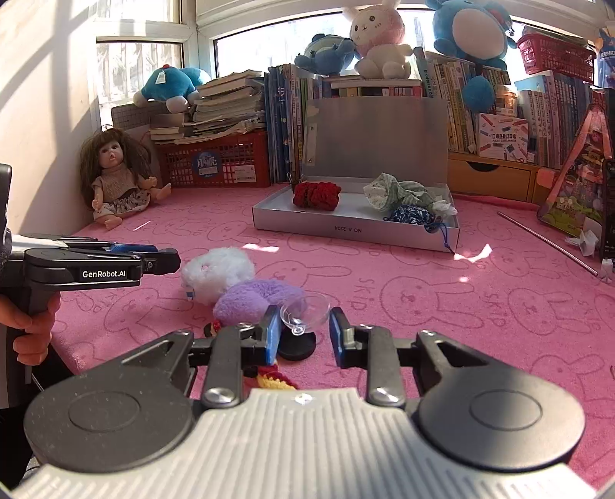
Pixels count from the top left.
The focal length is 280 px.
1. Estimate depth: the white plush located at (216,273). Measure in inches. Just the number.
9.7
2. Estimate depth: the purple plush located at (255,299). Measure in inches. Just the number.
8.4
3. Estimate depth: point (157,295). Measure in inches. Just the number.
11.5
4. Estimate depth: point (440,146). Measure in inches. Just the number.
19.7
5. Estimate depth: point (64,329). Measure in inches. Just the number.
9.2
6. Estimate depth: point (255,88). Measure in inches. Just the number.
23.5
